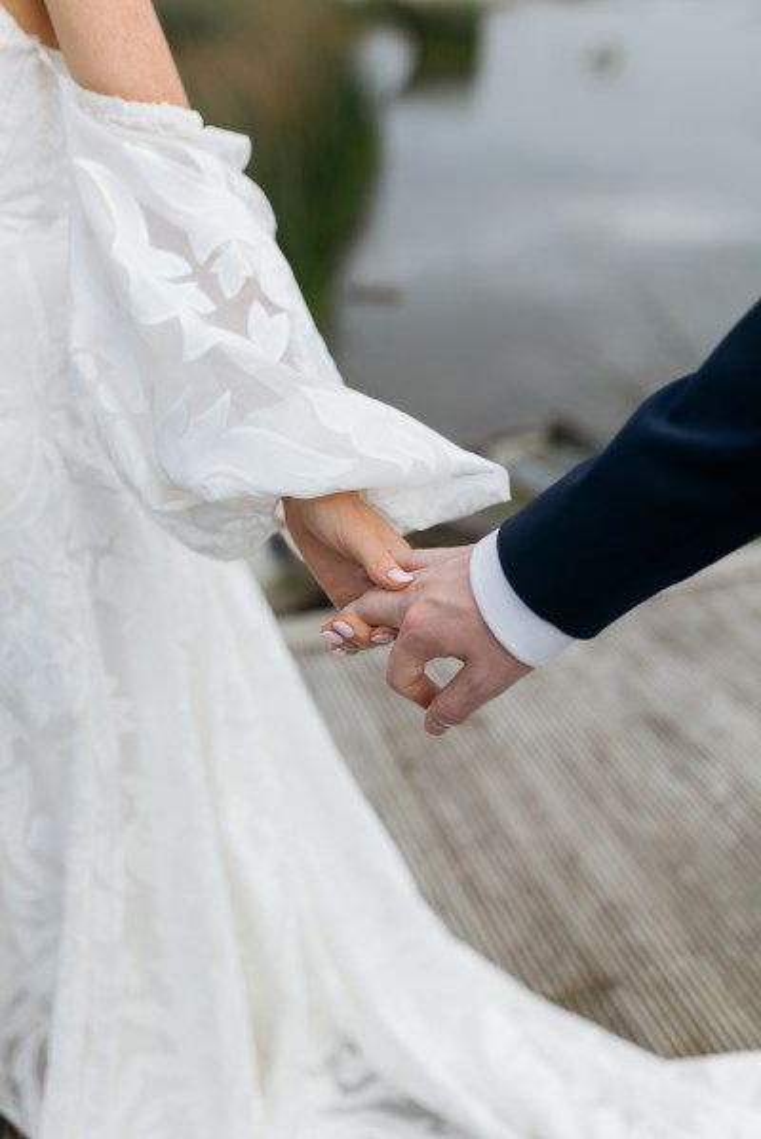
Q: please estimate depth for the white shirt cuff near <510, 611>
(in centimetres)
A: 131.4 centimetres, roughly.
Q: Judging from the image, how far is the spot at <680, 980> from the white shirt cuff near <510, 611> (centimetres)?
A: They're about 65.6 centimetres apart.
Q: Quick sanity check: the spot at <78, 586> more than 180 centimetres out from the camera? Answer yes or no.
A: no
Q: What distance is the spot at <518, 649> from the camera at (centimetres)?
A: Approximately 132.3 centimetres.
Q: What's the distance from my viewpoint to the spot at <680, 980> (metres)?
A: It's roughly 1.829 metres from the lens.
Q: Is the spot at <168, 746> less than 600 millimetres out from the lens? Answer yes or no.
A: no
